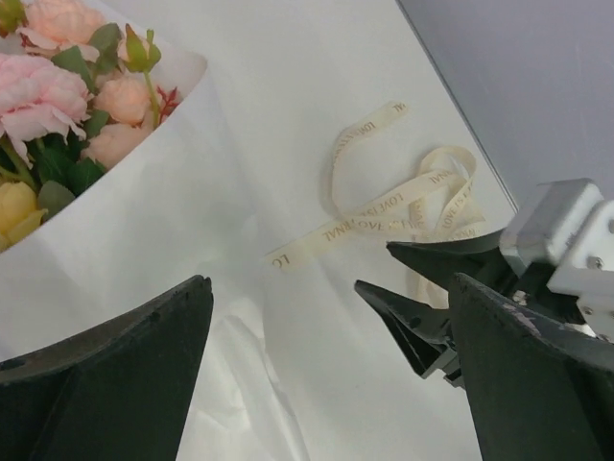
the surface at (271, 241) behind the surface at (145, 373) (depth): 28.7 centimetres
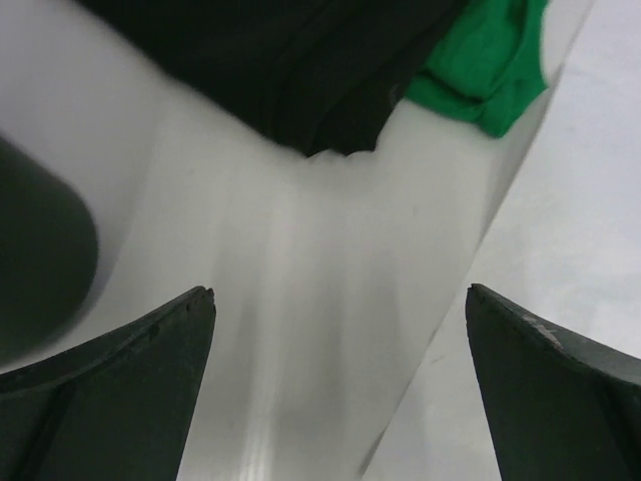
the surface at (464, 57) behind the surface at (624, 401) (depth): 16.2 centimetres
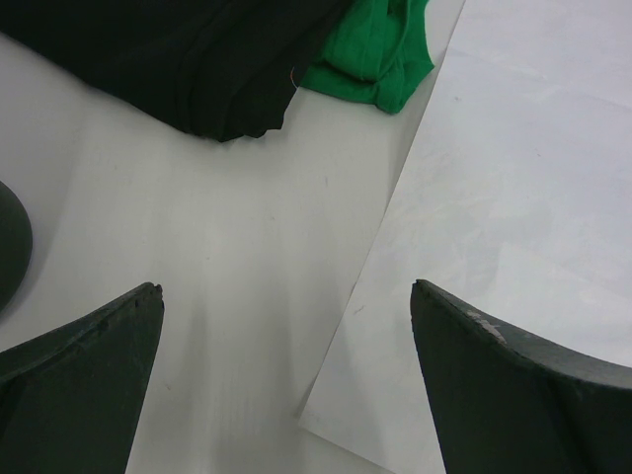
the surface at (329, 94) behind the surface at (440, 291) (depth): 13.2 centimetres
